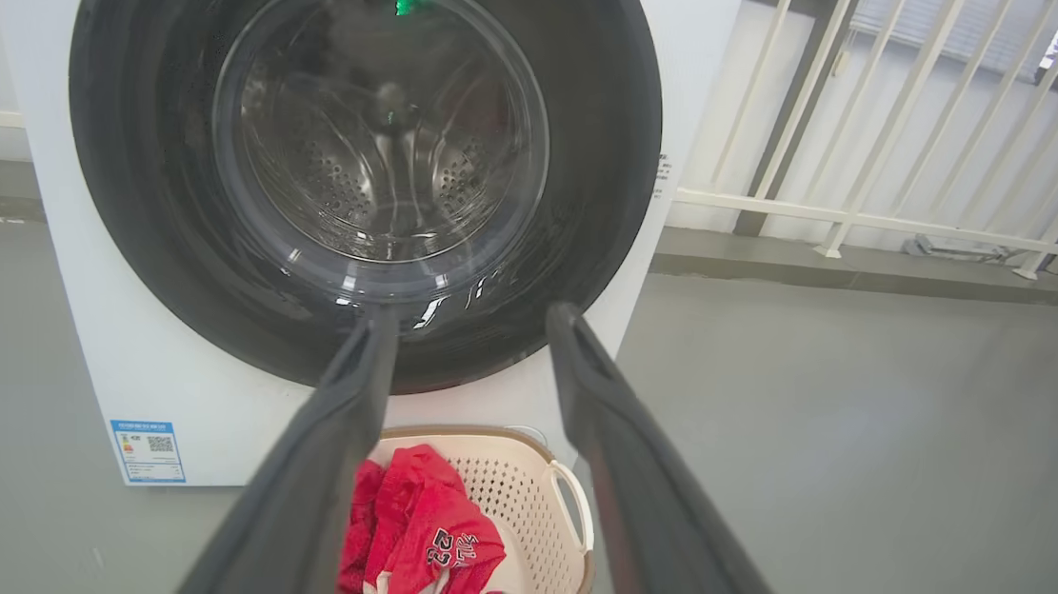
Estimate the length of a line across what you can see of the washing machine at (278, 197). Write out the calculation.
Real size: about 57.9 cm
Opposite edges: (43, 197), (668, 197)
Size in the image = 668 - 43 = 625 px
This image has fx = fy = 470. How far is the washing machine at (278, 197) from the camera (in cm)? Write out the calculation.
Depth = focal length * real size / size in the image = 470 * 57.9 / 625 = 43.5 cm
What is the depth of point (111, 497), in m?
0.544
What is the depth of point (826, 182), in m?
1.548
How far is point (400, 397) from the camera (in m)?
0.539
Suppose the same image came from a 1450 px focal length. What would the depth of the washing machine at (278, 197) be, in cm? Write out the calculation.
Depth = focal length * real size / size in the image = 1450 * 57.9 / 625 = 134.3 cm
